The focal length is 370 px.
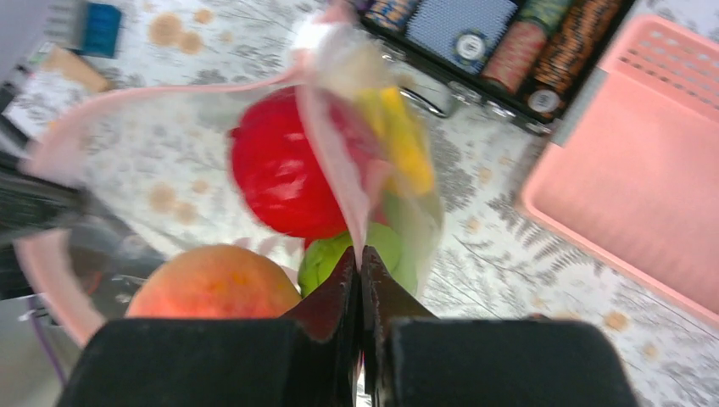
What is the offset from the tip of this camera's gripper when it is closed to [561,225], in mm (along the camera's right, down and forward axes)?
(181, -2, 182)

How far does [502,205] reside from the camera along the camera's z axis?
415mm

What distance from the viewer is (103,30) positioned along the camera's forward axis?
47.2cm

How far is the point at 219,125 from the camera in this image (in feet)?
1.509

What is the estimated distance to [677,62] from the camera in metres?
0.354

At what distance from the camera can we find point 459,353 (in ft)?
0.103

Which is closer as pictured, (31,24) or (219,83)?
(219,83)

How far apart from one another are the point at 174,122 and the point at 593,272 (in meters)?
0.531

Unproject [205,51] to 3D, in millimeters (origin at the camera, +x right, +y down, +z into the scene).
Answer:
(-203, -201, 468)

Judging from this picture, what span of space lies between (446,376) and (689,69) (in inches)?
18.59

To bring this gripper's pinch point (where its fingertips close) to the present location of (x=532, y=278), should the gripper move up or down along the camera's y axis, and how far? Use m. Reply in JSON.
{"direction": "down", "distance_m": 0.061}

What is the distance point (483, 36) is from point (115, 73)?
46.9cm

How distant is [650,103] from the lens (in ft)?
1.315

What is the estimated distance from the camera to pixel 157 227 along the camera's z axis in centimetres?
46.1

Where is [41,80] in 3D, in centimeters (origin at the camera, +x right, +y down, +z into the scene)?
(-44.0, -17.3, 49.6)

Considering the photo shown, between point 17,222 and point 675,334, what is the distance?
0.540 m

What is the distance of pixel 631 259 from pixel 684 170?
11.2 cm

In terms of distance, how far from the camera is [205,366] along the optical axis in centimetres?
3.1

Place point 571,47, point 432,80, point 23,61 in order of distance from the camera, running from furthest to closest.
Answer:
point 23,61 > point 432,80 > point 571,47

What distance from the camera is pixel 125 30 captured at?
19.06 inches

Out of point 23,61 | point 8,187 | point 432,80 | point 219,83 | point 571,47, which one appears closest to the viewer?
point 8,187

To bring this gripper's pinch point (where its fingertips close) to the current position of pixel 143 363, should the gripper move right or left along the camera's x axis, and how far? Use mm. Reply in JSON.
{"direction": "left", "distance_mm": 18}

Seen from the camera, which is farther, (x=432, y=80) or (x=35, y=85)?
(x=35, y=85)

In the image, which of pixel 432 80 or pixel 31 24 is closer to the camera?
pixel 432 80

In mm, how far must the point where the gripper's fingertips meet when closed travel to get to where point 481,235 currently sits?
299

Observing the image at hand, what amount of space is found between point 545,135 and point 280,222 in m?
0.335

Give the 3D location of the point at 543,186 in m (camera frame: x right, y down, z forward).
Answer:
(0.202, -0.023, 0.409)
